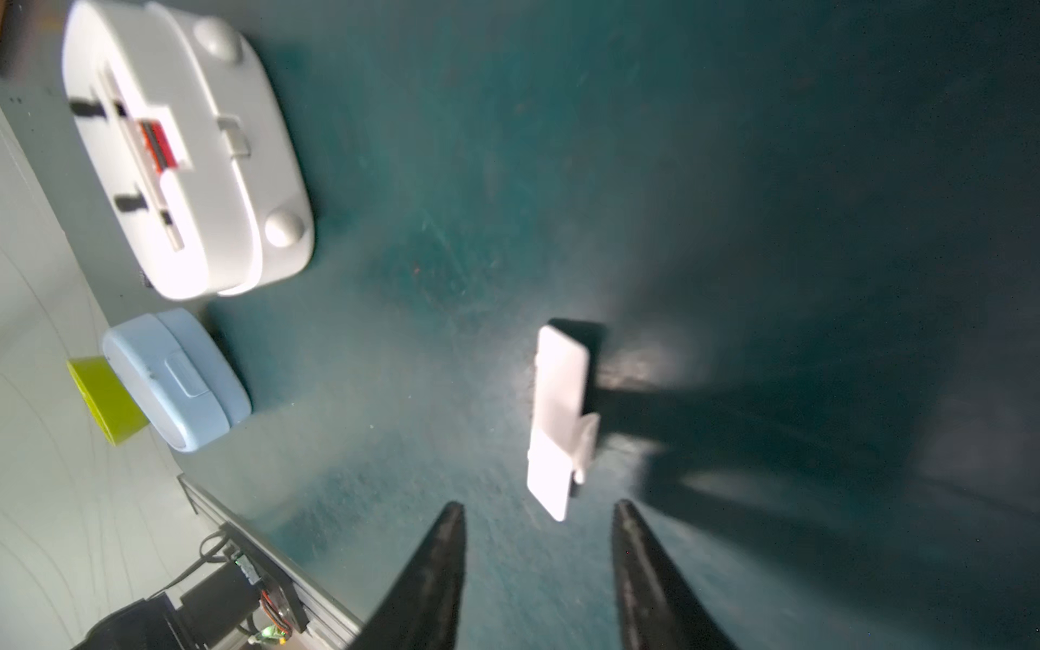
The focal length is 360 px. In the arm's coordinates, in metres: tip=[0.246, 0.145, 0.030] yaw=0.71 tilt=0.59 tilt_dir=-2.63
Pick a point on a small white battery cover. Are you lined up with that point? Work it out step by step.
Small white battery cover: pixel (557, 415)
Going straight down, the gripper lands at: (565, 477)
Gap right in the picture ≈ -0.003 m
Gap up in the picture ≈ 0.020 m
Picture right, in the arm's axes = (cos(yaw), sin(yaw)) = (cos(0.71), sin(0.71)) = (0.758, 0.652)
Picture up, in the arm's axes = (-sin(yaw), cos(yaw)) = (-0.652, 0.758)
Move = gap right × picture right + gap up × picture up = -0.003 × (0.758, 0.652) + 0.020 × (-0.652, 0.758) = (-0.015, 0.013) m
New position = tip + move = (0.246, 0.145) + (-0.015, 0.013) = (0.231, 0.158) m
Length of the move = √((-0.015)² + 0.013²) = 0.01985 m
Lined up (within 0.02 m)? 0.01985 < 0.02, so yes
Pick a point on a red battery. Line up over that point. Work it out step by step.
Red battery: pixel (157, 144)
Going straight down, the gripper lands at: (565, 477)
Gap right in the picture ≈ -0.134 m
Gap up in the picture ≈ 0.089 m
Picture right, in the arm's axes = (cos(yaw), sin(yaw)) = (cos(0.71), sin(0.71)) = (0.758, 0.652)
Picture up, in the arm's axes = (-sin(yaw), cos(yaw)) = (-0.652, 0.758)
Move = gap right × picture right + gap up × picture up = -0.134 × (0.758, 0.652) + 0.089 × (-0.652, 0.758) = (-0.160, -0.020) m
New position = tip + move = (0.246, 0.145) + (-0.160, -0.020) = (0.086, 0.125) m
Length of the move = √((-0.160)² + (-0.020)²) = 0.161 m
Lined up to begin with (within 0.02 m)? 0.161 ≥ 0.02, so no
